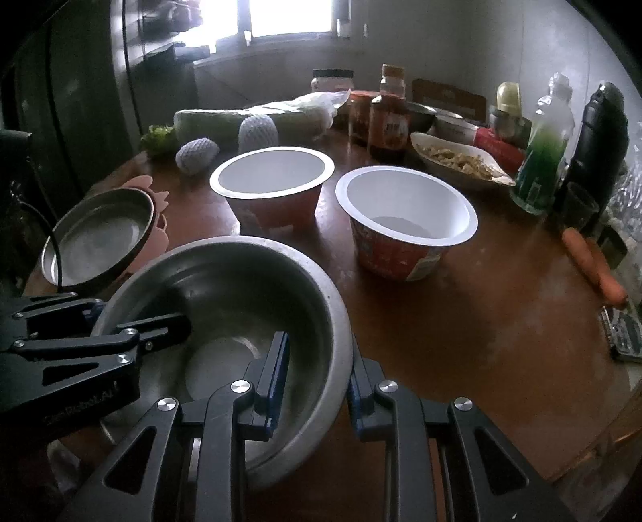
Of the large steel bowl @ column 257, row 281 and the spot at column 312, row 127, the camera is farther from the spot at column 312, row 127.
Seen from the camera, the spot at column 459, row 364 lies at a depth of 137 mm.
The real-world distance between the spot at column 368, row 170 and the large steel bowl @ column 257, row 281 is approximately 131 mm.
